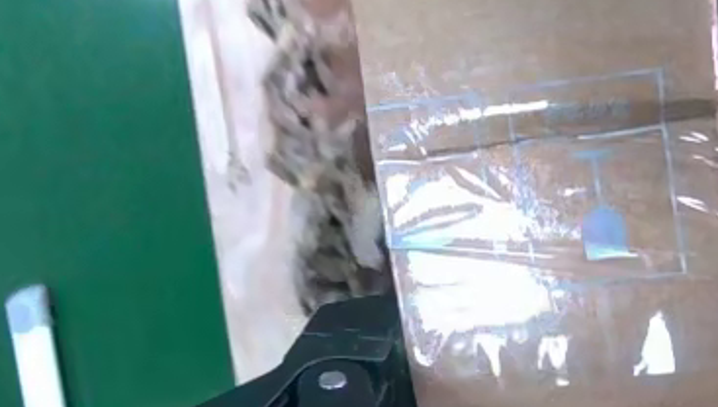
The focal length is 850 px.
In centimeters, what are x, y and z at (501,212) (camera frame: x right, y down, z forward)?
(2.3, 0.1, 13.2)

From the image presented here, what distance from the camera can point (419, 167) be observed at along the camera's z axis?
0.444 feet

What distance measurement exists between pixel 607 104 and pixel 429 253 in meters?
0.036

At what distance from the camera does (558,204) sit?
13.0 cm

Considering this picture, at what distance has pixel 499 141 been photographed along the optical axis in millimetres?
132

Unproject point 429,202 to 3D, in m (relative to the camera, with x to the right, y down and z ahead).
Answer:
(0.012, 0.000, 0.135)

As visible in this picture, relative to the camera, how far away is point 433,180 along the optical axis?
0.135 meters

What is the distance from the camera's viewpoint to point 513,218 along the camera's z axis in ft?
0.431

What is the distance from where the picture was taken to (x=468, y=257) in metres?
0.134

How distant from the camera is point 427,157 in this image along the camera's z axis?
13.5cm

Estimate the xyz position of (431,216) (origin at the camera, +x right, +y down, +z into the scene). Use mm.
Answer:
(12, 2, 135)

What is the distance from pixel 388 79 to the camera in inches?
5.36

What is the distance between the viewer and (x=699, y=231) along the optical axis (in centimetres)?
12.4
